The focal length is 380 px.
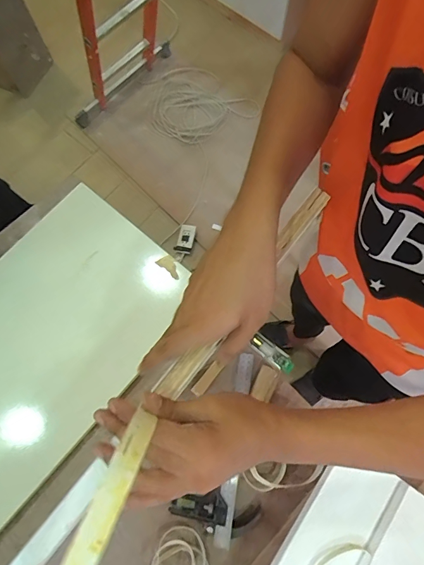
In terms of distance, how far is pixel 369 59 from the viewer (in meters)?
0.268

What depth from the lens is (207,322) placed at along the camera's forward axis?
341 mm

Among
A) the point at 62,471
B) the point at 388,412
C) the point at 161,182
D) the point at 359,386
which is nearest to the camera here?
the point at 388,412

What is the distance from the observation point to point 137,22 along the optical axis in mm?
1348

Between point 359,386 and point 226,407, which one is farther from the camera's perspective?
point 359,386

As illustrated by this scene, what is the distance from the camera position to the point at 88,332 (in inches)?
28.46

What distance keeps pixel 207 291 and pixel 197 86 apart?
164.0cm

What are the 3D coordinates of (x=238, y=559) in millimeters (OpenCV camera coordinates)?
(43, 453, 653)

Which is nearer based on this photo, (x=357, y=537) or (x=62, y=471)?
(x=357, y=537)

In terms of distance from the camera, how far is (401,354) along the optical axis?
534 mm

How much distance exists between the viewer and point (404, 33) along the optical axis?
0.757 ft

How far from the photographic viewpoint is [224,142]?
5.555ft

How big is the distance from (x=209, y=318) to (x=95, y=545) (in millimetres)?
175

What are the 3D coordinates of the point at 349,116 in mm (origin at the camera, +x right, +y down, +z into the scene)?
(122, -148, 332)

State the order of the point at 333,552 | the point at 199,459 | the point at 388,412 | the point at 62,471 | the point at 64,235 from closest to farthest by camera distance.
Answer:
the point at 199,459, the point at 388,412, the point at 333,552, the point at 62,471, the point at 64,235

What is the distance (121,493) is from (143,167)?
1540 millimetres

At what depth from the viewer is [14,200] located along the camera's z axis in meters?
1.491

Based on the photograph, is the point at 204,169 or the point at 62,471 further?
the point at 204,169

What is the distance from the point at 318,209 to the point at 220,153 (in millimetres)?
1361

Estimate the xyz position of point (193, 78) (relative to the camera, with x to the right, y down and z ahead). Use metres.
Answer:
(-0.086, -0.936, 1.715)

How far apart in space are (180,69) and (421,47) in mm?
1710

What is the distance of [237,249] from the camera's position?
335mm

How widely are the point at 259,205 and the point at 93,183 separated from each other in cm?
144.2
